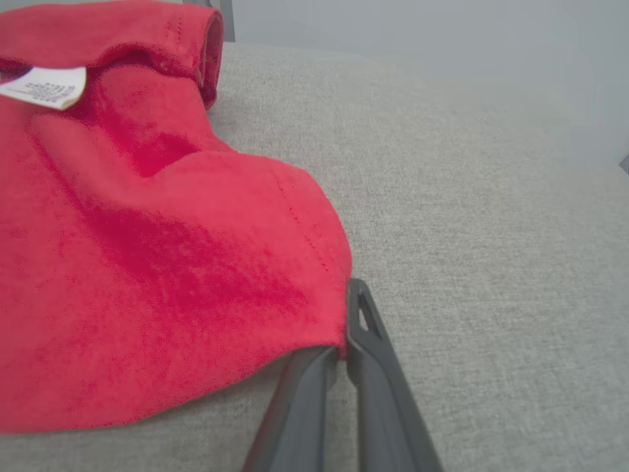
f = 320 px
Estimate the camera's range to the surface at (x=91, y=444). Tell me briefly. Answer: Around 8.0 cm.
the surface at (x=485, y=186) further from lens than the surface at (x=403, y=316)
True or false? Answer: True.
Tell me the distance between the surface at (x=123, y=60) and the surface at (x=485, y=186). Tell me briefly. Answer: Estimated: 18.5 cm.
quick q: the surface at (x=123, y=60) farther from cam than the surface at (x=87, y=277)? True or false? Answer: True.
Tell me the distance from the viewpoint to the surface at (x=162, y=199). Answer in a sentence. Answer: That's 11.2 cm.
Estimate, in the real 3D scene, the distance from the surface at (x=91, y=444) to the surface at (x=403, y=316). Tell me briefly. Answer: Close to 9.8 cm.
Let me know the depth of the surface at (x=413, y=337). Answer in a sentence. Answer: Its depth is about 10.9 cm.
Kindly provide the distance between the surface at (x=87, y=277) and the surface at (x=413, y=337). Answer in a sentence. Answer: It comes to 10.8 cm.
